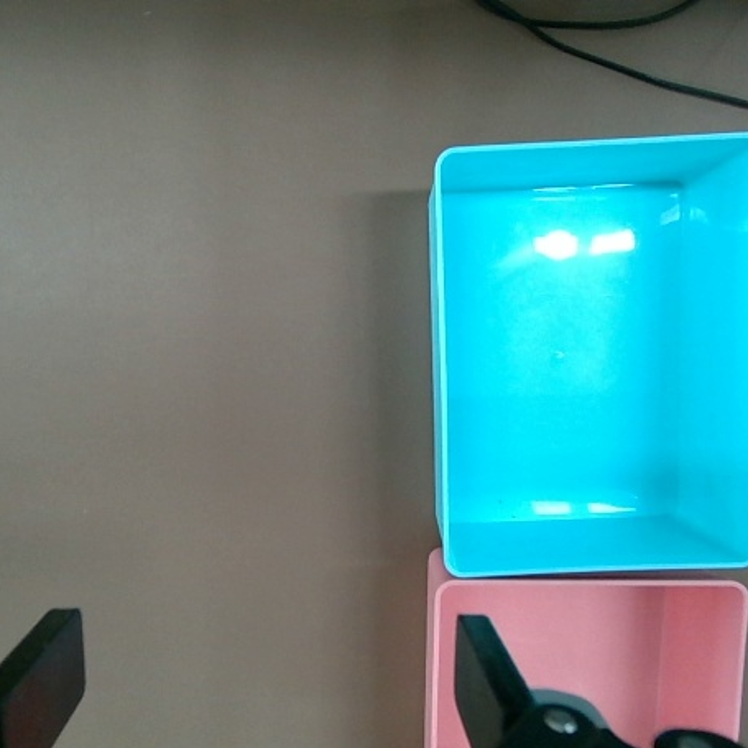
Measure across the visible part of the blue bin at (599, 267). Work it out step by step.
Real size ≈ 32.1 cm
Edge pixels: (600, 141), (610, 569)
Size in the image = √((610 - 600)² + (569 - 141)²) = 428 px
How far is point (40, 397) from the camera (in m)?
0.583
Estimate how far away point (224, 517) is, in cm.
59.0
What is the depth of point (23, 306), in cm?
57.4
